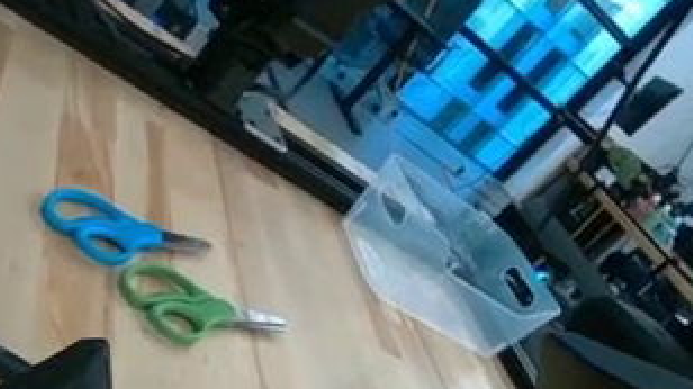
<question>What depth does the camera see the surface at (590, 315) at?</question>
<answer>0.355 m.</answer>
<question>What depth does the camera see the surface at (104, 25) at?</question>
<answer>0.588 m.</answer>
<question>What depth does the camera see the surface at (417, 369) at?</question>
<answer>0.588 m.</answer>
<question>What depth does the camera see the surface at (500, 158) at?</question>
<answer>4.968 m.</answer>
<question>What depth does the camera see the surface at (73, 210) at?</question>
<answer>0.412 m.</answer>
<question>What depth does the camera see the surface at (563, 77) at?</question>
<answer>4.831 m.</answer>
